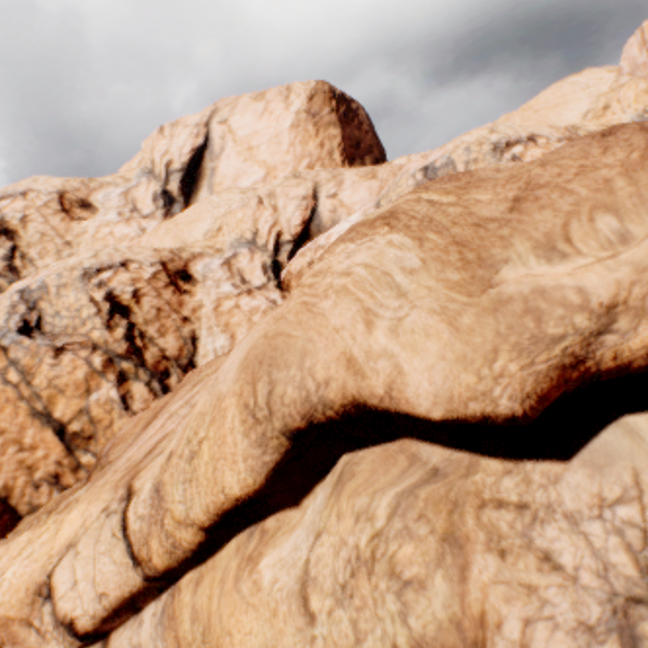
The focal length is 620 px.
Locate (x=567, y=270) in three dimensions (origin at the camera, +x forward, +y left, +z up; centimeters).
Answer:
(780, -310, 70)

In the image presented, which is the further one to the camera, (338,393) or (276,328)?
(276,328)

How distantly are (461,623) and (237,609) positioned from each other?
3.53 metres

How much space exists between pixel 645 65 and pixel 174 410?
4873cm

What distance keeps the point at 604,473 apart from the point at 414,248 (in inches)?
152

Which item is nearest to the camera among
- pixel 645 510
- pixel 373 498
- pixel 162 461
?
pixel 645 510

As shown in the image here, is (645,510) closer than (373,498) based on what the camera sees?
Yes

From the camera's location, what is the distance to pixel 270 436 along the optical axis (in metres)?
9.30

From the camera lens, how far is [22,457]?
40405mm

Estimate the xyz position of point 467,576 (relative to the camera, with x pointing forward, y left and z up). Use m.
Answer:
(7.81, -1.78, -3.08)

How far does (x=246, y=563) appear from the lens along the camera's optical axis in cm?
972

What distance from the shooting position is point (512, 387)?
296 inches

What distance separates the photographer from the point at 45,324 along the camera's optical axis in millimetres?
41900

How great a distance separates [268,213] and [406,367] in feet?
137

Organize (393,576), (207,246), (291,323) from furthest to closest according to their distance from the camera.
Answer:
(207,246)
(291,323)
(393,576)

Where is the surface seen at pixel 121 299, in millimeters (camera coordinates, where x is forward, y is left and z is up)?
(42336, 13459, 1752)

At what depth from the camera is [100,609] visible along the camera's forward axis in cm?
1177

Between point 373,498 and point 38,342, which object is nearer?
point 373,498

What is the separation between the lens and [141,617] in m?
11.9

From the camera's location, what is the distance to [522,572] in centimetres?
779

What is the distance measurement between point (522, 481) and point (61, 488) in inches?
1508

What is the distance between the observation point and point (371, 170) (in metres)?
49.9

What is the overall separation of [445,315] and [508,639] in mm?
3850
